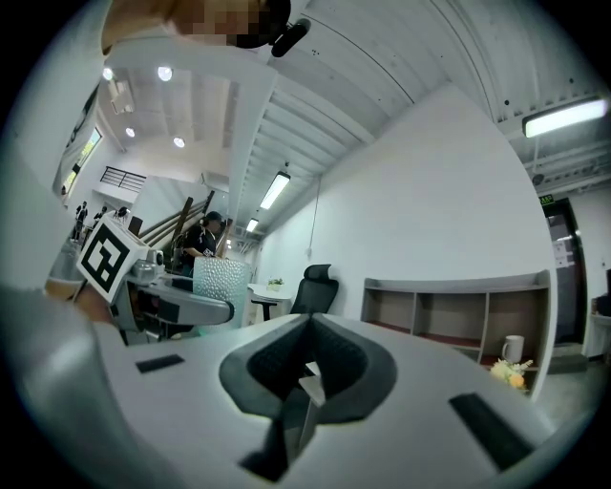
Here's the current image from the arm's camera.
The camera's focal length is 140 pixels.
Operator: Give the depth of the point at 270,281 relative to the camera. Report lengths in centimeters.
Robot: I'd estimate 214 centimeters.
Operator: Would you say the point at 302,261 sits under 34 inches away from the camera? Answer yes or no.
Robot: no
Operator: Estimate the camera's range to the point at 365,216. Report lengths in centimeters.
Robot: 114 centimeters or so.
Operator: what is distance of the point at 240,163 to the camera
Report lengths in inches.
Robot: Maybe 70 inches.
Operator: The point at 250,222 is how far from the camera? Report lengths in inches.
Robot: Estimated at 146 inches.
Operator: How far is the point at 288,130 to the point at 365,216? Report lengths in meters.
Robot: Around 1.38 meters, point to point.
